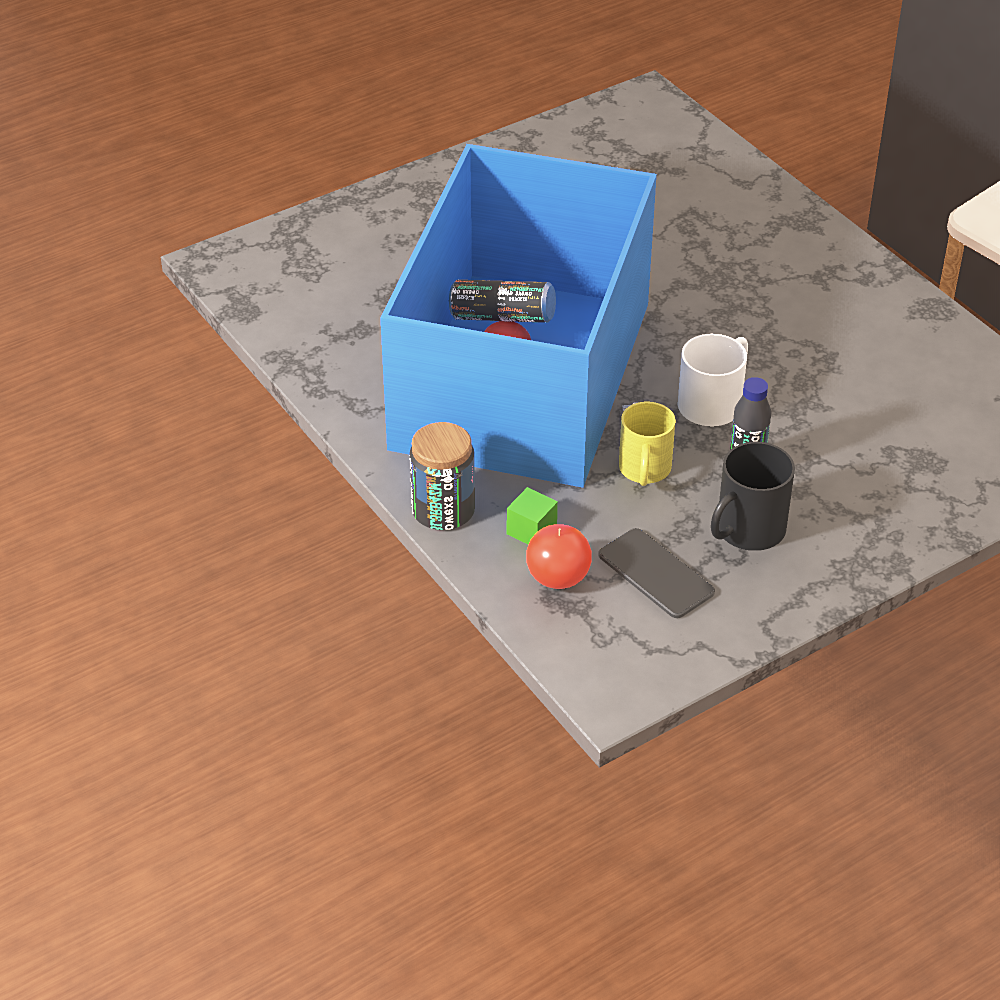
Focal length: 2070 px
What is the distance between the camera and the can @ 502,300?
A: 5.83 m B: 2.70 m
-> B
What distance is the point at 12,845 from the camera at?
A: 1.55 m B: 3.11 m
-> B
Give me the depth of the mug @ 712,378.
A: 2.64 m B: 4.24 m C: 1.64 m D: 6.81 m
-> A
